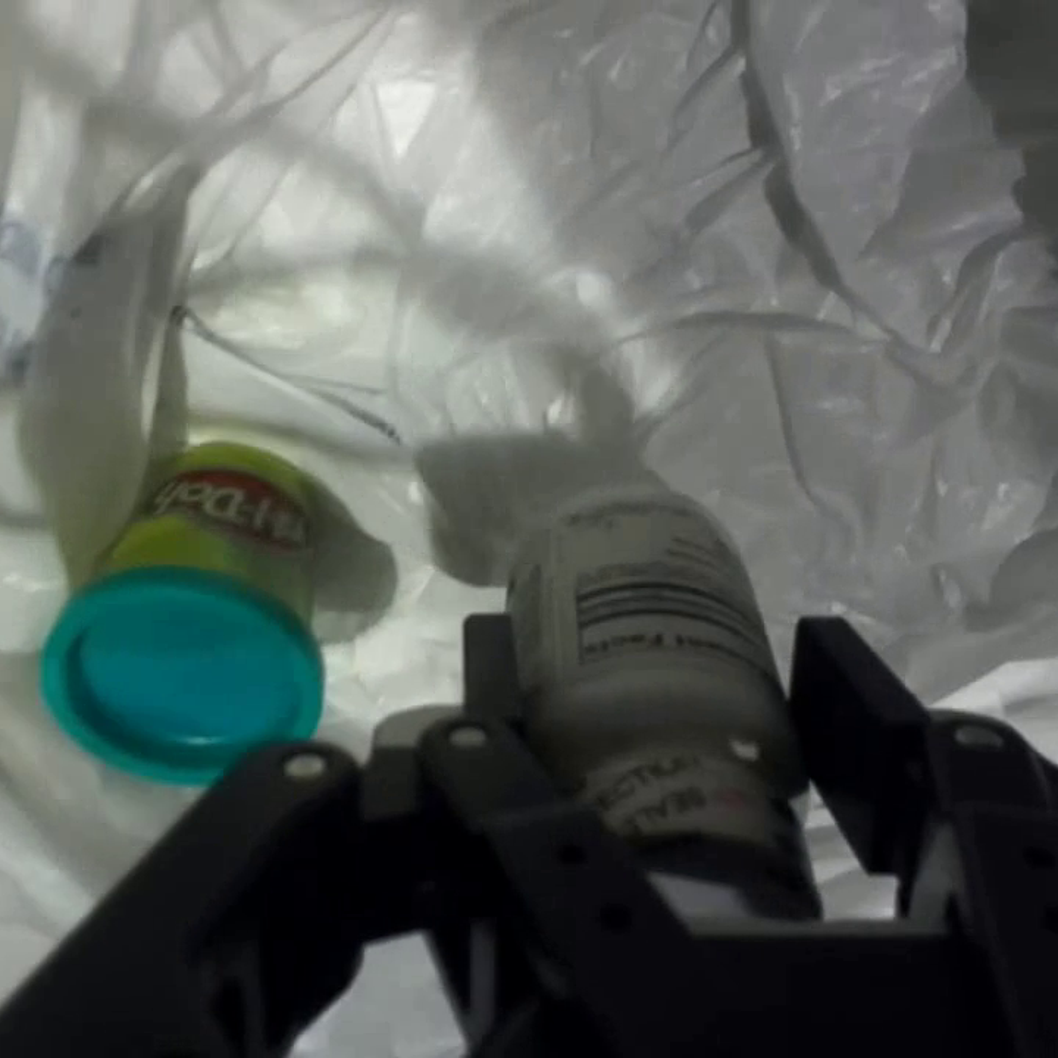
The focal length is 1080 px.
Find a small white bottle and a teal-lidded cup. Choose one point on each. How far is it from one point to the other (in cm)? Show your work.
Small white bottle: at (629, 587), depth ≈ 15.0 cm
Teal-lidded cup: at (184, 669), depth ≈ 18.5 cm
Difference in the image plane ≈ 7.3 cm
Depth difference = 18.5 − 15.0 = 3.5 cm
Distance = √(difference in the image plane² + depth difference²) = √(7.3² + 3.5²) = 8.1 cm
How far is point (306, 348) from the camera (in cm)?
19.9
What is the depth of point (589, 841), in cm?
9.8
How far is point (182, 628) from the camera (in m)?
0.180
